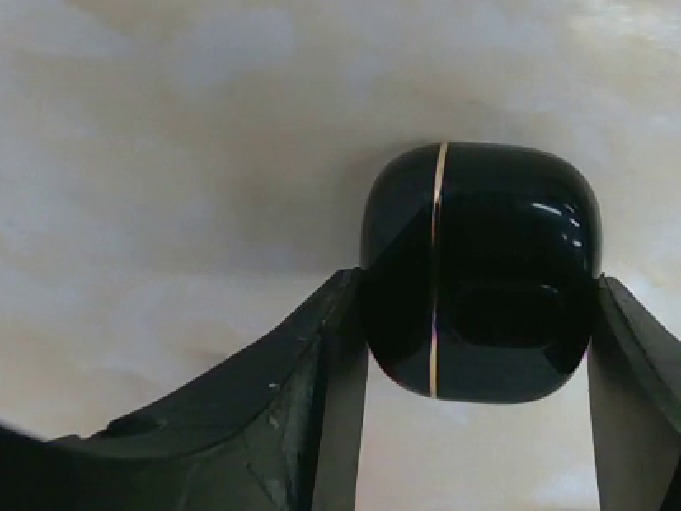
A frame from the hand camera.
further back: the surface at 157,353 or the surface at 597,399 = surface at 157,353
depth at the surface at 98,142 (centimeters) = 15.3
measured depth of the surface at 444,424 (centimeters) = 17.7
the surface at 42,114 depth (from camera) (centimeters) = 15.2
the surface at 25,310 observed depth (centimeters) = 17.3
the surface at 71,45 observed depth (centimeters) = 14.4
